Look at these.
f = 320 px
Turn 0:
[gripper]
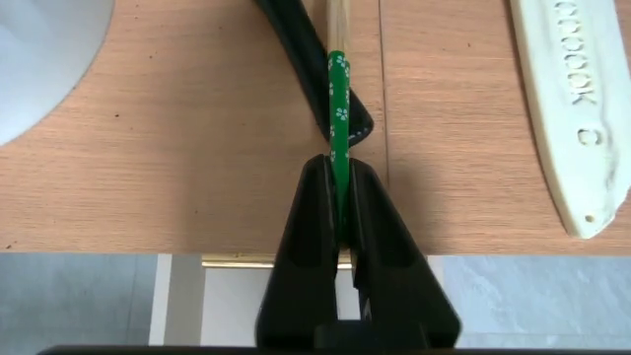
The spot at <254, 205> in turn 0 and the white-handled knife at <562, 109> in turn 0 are 0.159 metres apart.
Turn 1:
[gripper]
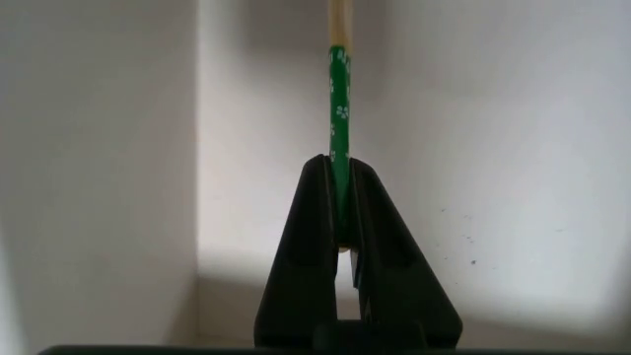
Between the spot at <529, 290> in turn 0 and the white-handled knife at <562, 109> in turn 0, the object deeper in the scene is the spot at <529, 290> in turn 0.
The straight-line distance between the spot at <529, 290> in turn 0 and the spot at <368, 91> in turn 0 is 0.962 metres.
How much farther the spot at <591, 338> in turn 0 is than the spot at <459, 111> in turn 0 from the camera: 0.667 metres.
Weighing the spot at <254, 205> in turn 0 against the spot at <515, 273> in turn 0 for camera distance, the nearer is the spot at <254, 205> in turn 0.
